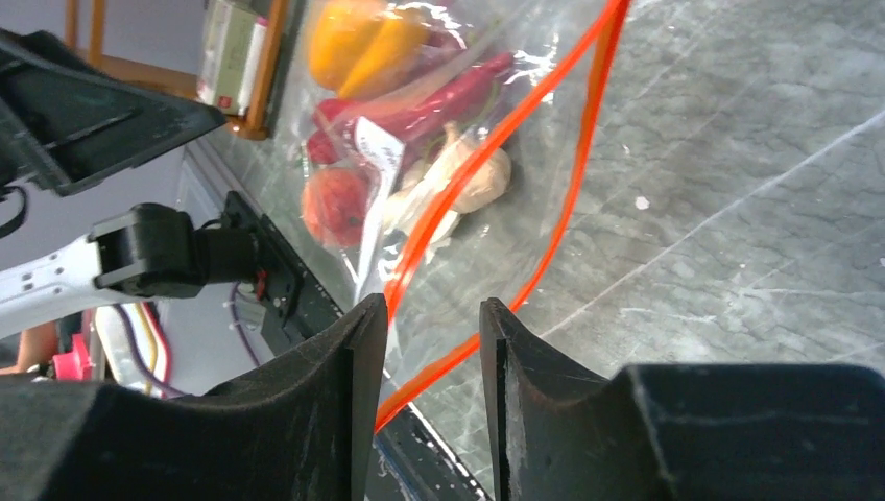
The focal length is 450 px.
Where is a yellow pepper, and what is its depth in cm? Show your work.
Position in the image: (369, 37)
Opposite edges: (308, 49), (419, 49)
Size in pixels = 419 − 308 = 111 px
True size ≈ 7.6 cm
Distance = focal length × true size / size in pixels = 450 × 7.6 / 111 = 30.8 cm
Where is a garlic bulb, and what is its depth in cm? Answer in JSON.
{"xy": [486, 185], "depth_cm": 26.8}
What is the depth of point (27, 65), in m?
0.224
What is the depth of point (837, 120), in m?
0.183
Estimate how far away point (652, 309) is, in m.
0.236
